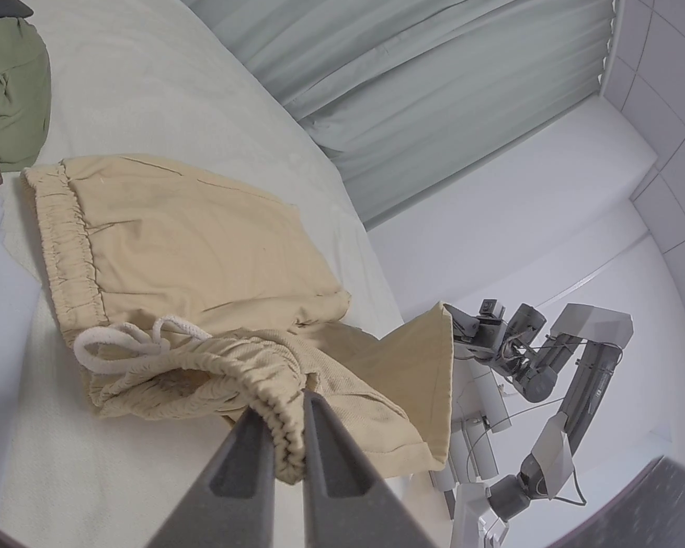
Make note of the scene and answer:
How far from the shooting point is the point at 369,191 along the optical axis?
2038 millimetres

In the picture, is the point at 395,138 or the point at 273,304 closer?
the point at 273,304

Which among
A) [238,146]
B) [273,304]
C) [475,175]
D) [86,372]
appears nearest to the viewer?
[86,372]

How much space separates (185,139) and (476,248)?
87.78 inches

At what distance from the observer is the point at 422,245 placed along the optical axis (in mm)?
2242

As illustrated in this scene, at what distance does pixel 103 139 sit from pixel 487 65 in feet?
6.15

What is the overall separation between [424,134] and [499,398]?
7.212 feet

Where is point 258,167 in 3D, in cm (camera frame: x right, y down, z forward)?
(-15.6, -20.5, 47.8)

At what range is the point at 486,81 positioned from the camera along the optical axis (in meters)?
1.38

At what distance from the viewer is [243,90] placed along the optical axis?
0.66 meters

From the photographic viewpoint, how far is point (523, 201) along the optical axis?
200.0cm

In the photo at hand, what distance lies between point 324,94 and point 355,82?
0.532ft

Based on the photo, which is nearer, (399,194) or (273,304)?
(273,304)

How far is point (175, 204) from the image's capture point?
18.9 centimetres

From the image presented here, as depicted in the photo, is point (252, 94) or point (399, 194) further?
point (399, 194)

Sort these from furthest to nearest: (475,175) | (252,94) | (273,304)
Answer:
(475,175) > (252,94) > (273,304)

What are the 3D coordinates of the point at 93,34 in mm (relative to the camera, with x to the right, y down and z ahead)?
(-299, -308, 170)

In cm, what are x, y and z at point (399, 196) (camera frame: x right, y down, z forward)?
(48.4, -62.4, 220.8)

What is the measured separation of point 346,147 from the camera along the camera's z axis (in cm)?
154.1

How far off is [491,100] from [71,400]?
7.229 feet

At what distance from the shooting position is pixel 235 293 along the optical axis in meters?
0.24

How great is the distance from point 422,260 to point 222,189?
2.09 metres

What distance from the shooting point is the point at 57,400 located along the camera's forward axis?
0.285 ft
